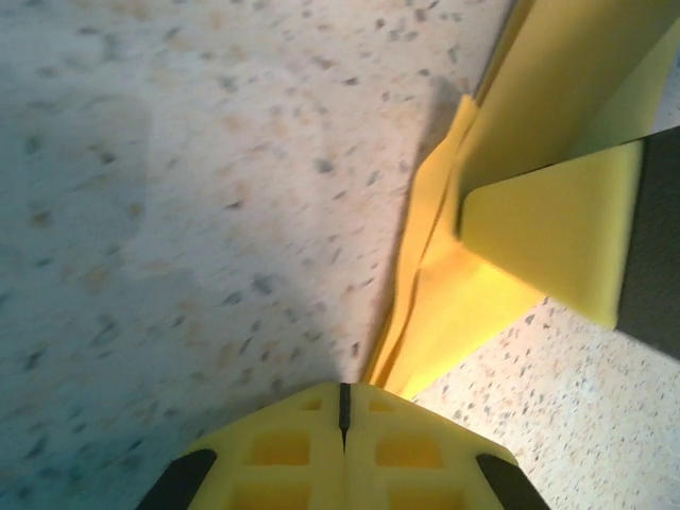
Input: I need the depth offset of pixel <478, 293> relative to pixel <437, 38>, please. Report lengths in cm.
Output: 2
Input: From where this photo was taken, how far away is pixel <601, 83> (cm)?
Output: 13
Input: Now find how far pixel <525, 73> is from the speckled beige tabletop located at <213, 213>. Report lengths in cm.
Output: 9
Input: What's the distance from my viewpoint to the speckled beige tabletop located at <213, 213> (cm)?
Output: 7
